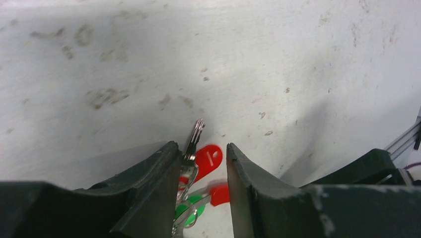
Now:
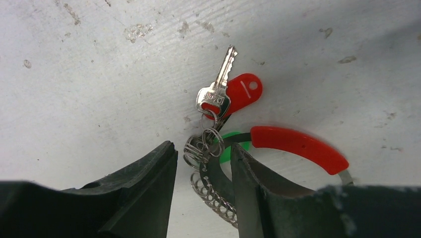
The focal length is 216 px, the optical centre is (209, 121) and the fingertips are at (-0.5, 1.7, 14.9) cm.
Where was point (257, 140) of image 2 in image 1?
[215, 202]
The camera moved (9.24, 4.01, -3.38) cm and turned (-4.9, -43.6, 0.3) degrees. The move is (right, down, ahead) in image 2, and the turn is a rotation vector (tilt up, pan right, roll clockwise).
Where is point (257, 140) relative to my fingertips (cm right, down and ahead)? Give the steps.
Match in image 1: (215, 202)
Lens distortion: small
With the camera's turn undone = (215, 202) rotated by (4.9, 43.6, -0.3) degrees = (423, 208)
Disparity in x = 423 − 257 = 166 px
Pixels from centre = 423 − 209 = 214 px
Depth = (focal length × move right − pixels from centre × move ahead) ÷ disparity = (216 × 9.24 − 214 × (-3.38)) ÷ 166 = (1995.84 − (-723.32)) ÷ 166 = 2719.16 ÷ 166 = 16.4 cm
Right of the camera = (x − centre x) × depth ÷ focal length = (257 − 209) × 16.4 ÷ 216 = 3.6 cm
Down from the camera = (y − centre y) × depth ÷ focal length = (140 − 121) × 16.4 ÷ 216 = 1.4 cm
Offset = (right, down, depth) − fingertips = (3.6, 1.4, 16.4) − (-0.5, 1.7, 14.9) = (4.1, -0.3, 1.5) cm
Would closing now pinch that exact spot? maybe
